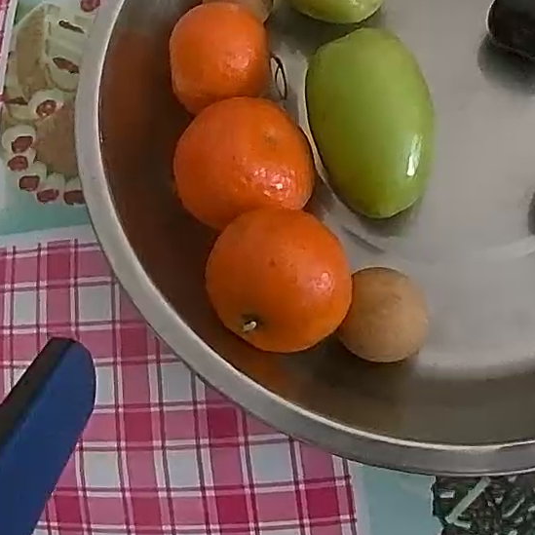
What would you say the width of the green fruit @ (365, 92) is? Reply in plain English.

I'd put it at 3.4 centimeters.

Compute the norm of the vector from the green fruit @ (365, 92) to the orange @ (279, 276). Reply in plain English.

Roughly 5.6 centimeters.

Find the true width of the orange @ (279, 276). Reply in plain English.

Around 3.5 centimeters, I'd say.

